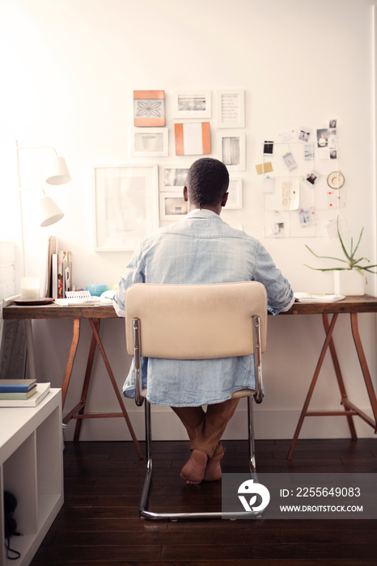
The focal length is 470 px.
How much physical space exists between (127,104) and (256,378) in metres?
1.72

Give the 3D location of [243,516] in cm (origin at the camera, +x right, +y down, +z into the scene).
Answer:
(20, 87, 175)

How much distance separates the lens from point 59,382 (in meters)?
2.67

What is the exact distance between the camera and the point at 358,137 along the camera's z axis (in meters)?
2.61

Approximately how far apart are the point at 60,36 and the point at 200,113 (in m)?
0.88

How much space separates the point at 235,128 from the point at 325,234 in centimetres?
77

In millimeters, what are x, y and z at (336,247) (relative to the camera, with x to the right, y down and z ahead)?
(830, -202, 2654)

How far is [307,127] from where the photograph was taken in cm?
262

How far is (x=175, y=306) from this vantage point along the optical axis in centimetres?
156

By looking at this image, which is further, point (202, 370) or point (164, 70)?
point (164, 70)

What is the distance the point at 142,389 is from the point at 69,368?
0.66 meters

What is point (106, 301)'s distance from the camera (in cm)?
232

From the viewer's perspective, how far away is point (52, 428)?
1.81m

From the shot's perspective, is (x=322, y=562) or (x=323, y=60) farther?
(x=323, y=60)

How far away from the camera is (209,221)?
176 centimetres

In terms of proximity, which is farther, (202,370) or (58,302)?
(58,302)

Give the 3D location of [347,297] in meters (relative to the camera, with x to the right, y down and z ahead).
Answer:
(0.82, 0.08, 2.43)

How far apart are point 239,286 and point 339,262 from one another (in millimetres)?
1295

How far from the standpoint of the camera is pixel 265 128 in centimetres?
262

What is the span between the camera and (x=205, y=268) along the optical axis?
1688mm

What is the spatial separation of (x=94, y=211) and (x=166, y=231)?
103 cm
